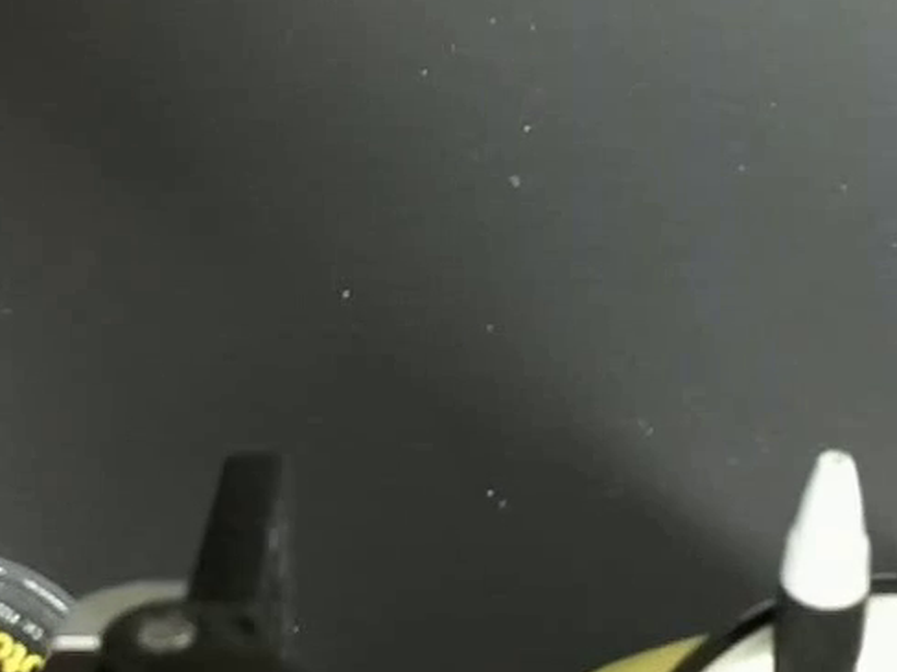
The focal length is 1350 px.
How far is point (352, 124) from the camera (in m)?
0.28
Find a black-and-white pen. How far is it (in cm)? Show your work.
Pixel: (826, 553)
Opposite edges: (773, 614), (863, 627)
Apparent span = sqrt((863 - 773)^2 + (627 - 614)^2) = 91 px
Physical span: about 1.1 cm
Distance = focal length * physical span / apparent span = 1350 * 1.1 / 91 = 16.3 cm
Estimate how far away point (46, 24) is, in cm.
27.7
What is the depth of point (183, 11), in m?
0.28
